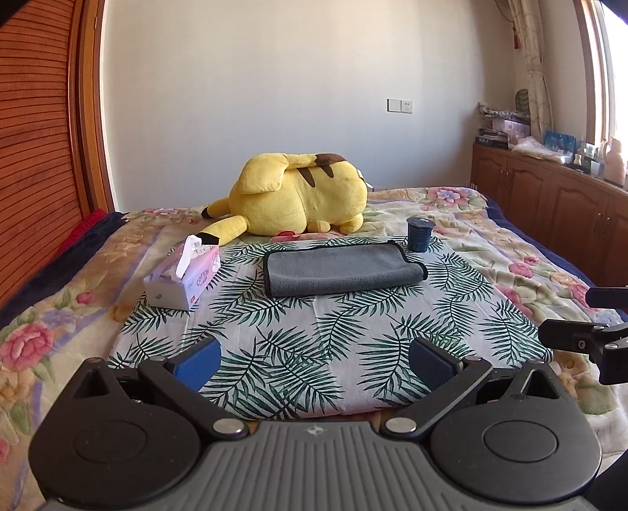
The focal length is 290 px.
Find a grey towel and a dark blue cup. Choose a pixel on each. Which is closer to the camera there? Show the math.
Grey towel: at (321, 270), depth ≈ 55.7 cm
Dark blue cup: at (419, 228), depth ≈ 62.2 cm
Comparison: 55.7 < 62.2
Closer to the camera: grey towel
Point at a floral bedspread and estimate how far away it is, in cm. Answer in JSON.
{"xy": [77, 323], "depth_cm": 39.6}
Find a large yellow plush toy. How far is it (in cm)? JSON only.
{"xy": [280, 192], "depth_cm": 74.0}
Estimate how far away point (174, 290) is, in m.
0.43
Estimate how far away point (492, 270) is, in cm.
59.9
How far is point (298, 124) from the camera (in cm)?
159.0
